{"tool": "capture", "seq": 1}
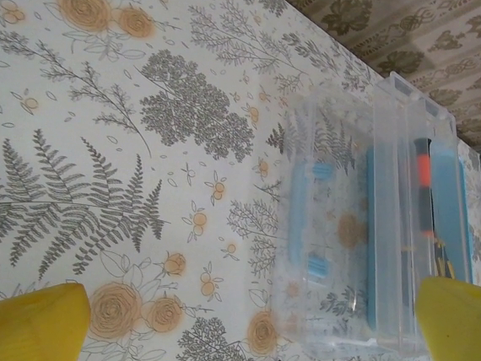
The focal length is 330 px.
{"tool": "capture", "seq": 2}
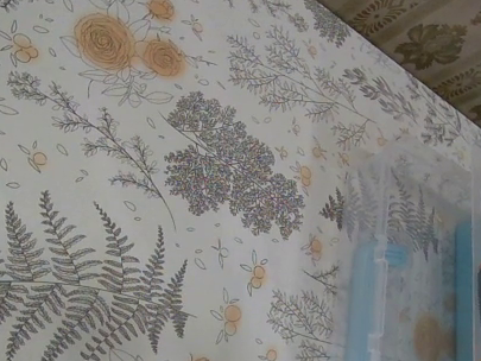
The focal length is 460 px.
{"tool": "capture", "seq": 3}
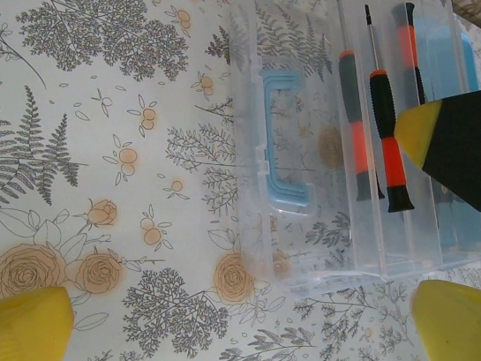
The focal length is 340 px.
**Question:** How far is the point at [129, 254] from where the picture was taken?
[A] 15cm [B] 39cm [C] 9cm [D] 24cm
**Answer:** [D]

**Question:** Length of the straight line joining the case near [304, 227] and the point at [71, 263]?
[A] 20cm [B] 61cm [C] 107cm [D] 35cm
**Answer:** [A]

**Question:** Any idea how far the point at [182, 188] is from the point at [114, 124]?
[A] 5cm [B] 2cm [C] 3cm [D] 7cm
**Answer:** [D]

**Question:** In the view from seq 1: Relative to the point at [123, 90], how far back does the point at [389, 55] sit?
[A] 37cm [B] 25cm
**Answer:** [B]

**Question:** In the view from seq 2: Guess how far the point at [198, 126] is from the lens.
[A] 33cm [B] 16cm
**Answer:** [A]

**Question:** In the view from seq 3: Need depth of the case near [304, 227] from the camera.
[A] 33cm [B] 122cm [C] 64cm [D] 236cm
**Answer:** [A]

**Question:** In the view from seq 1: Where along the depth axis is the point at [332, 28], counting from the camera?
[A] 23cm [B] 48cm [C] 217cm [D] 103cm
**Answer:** [B]

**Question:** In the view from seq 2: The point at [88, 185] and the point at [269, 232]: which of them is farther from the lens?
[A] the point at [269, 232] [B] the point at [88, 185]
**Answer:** [A]

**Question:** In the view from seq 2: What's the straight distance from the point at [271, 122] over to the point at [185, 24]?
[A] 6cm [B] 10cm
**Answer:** [B]

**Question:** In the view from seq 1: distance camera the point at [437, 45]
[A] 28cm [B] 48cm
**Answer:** [B]

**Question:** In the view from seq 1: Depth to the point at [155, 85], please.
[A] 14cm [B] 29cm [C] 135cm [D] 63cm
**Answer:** [B]

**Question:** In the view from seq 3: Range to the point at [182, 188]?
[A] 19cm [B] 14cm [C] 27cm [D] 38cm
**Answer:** [C]

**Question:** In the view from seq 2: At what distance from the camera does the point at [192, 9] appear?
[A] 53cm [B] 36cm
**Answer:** [B]

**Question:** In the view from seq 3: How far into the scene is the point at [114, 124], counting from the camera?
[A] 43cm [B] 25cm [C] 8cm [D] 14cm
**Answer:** [B]

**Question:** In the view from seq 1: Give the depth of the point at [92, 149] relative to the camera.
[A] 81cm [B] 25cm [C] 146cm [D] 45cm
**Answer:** [B]

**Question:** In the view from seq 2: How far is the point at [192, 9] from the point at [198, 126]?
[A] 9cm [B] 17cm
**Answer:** [A]

